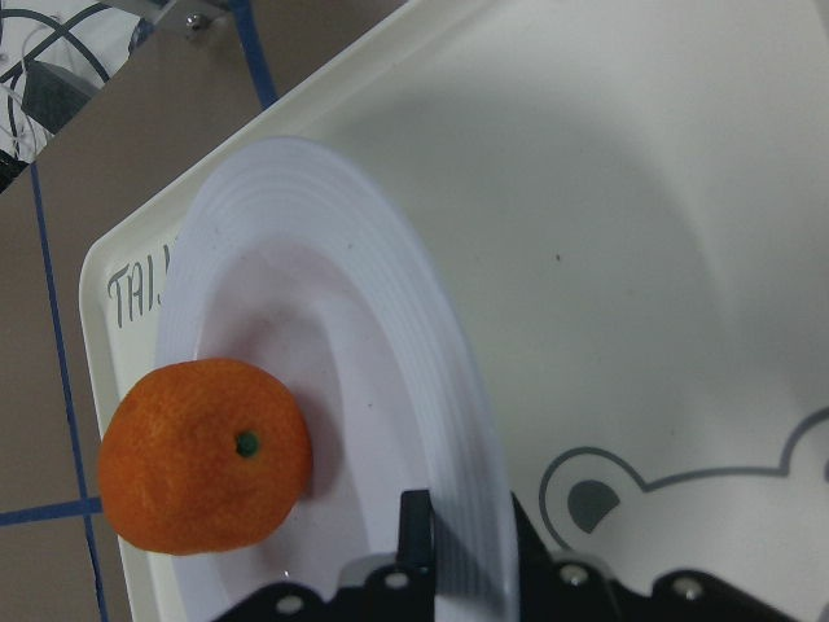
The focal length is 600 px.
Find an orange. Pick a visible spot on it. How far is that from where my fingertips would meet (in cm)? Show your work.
Where the fingertips would meet: pixel (461, 528), depth ≈ 16.0 cm
Orange: pixel (205, 456), depth ≈ 19.1 cm
Forward = object depth - fingertip depth = 19.1 - 16.0 = 3.1 cm
Right of the fingertips ≈ -7.9 cm
Down from the fingertips ≈ -1.1 cm
Straight-line distance = sqrt(forward^2 + right^2 + down^2) = sqrt(3.1^2 + (-7.9)^2 + (-1.1)^2) = 8.6 cm
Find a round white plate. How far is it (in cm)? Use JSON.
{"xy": [301, 277], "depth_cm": 20.1}
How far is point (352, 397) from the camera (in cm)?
20.8
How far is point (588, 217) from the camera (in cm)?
17.9
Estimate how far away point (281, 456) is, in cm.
21.0
